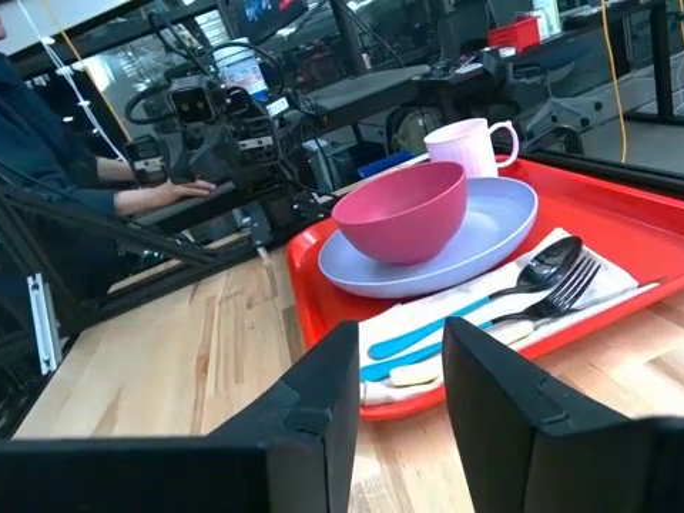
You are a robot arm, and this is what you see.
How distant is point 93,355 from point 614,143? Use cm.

365.5

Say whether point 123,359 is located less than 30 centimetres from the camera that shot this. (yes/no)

No.

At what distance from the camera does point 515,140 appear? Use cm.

63.0

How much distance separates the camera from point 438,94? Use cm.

287.2

